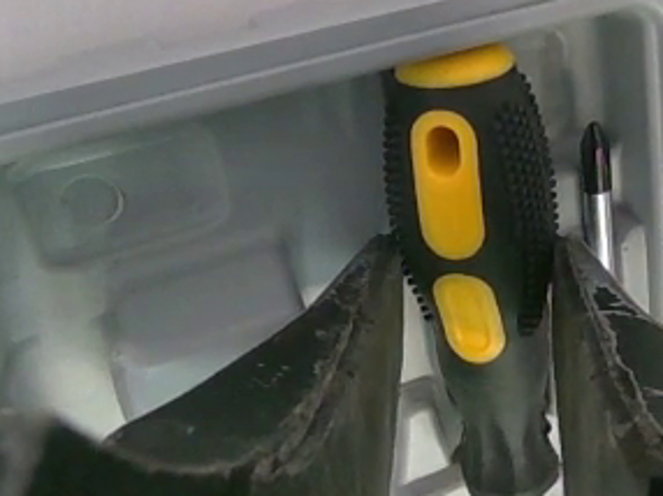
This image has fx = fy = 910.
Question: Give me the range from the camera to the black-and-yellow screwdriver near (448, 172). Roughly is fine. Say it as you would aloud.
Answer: One hundred twenty-nine millimetres

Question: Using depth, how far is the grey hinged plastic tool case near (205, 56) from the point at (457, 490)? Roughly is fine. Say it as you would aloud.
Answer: One hundred one millimetres

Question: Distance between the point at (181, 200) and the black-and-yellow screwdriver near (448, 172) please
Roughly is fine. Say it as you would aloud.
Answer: Forty-two millimetres

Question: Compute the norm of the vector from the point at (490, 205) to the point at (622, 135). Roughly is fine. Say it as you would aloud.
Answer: Twenty-nine millimetres

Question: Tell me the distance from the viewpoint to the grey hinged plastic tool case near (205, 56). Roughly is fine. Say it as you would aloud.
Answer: One hundred eighteen millimetres

